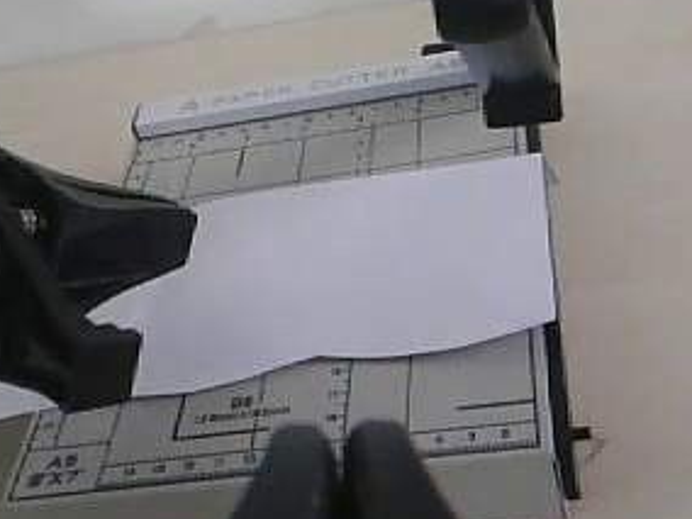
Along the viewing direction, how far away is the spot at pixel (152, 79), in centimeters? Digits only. 66.8
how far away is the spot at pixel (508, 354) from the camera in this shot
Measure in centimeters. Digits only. 39.0
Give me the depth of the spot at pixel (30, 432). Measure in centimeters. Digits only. 41.7
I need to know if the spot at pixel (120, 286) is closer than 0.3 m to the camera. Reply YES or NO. NO.
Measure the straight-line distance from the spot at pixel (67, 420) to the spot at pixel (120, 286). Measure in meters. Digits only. 0.054
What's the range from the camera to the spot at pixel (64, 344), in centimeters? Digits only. 31.6
